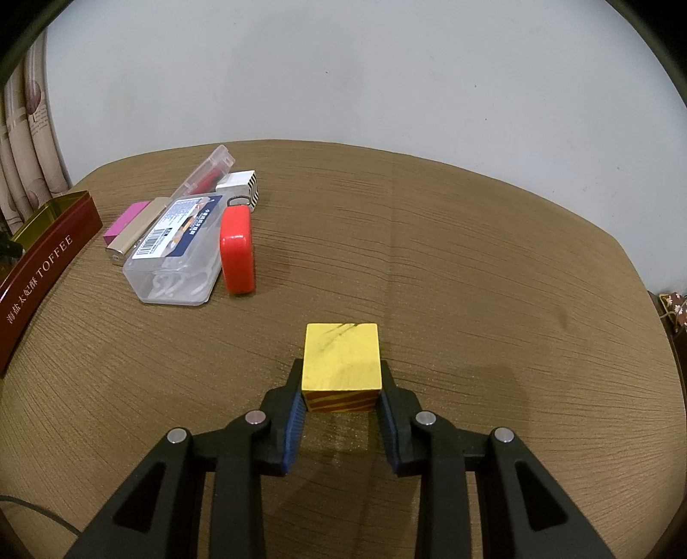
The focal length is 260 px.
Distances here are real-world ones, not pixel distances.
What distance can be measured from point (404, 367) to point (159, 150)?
592 mm

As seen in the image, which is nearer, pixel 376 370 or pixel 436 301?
pixel 376 370

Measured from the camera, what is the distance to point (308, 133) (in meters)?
0.352

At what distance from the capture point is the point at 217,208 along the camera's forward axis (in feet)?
0.552

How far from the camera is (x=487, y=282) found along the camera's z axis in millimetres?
176

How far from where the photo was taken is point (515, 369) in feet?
0.427

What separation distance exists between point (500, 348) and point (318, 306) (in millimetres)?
116

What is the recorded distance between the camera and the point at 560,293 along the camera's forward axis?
0.173 m

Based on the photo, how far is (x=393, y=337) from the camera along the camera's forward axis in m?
0.145

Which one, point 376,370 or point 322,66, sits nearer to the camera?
point 376,370

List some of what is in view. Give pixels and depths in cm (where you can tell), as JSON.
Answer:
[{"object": "red case", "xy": [236, 254], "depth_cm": 13.3}, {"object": "striped box", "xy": [241, 187], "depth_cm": 20.4}, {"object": "clear plastic box", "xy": [176, 254]}, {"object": "yellow cube", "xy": [342, 363], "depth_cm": 10.1}]

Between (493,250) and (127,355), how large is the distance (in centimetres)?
29.0

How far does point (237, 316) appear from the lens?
150 millimetres

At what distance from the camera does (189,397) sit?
0.114m

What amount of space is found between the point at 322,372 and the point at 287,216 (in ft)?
0.512

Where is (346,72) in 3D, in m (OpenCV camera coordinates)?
(0.007, -0.297, 0.274)

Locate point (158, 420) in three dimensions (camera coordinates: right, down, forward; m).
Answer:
(-0.097, 0.069, 0.103)

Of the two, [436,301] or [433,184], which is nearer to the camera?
[436,301]
